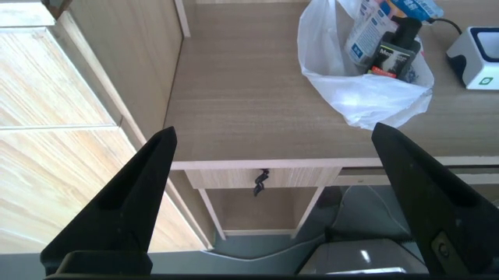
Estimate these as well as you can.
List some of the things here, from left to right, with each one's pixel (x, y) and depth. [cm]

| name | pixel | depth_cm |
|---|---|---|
| wooden cabinet | [83, 86] | 25.8 |
| white plastic bag | [363, 101] | 41.0 |
| white electronic device | [473, 57] | 47.8 |

